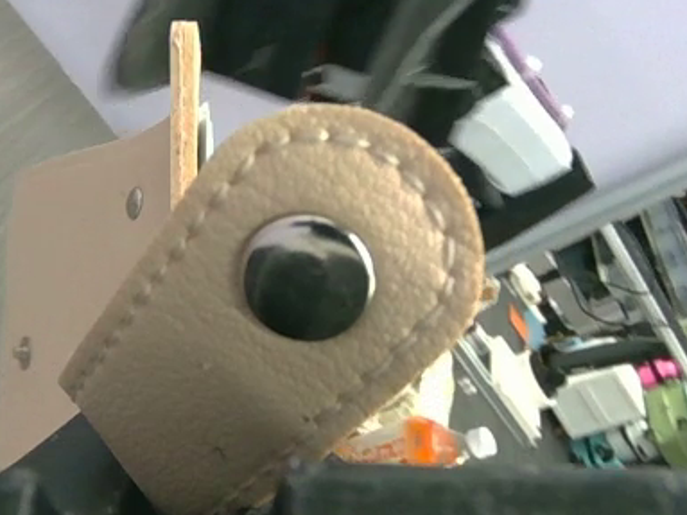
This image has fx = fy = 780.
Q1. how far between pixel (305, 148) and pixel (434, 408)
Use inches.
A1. Looks like 41 in.

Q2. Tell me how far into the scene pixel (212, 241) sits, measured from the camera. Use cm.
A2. About 7 cm from the camera.

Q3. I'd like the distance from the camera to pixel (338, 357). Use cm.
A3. The depth is 7 cm.

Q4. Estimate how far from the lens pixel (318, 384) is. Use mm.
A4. Roughly 69 mm.

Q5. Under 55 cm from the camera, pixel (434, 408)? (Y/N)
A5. N

